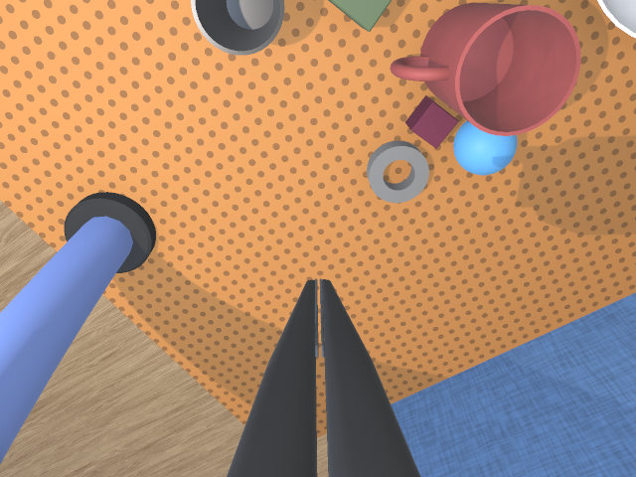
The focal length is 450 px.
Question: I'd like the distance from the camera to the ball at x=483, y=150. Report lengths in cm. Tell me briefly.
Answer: Around 40.3 centimeters.

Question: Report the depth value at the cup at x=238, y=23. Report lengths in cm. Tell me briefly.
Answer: Roughly 39.6 centimeters.

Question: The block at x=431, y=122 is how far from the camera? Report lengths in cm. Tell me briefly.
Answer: It's roughly 41.4 centimeters from the lens.

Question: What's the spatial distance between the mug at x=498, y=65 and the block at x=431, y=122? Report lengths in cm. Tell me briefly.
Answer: roughly 8.3 centimeters

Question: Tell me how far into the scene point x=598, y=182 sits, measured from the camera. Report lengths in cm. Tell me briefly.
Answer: About 47.9 centimeters.

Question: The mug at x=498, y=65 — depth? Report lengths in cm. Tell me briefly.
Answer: 41.7 centimeters from the camera.

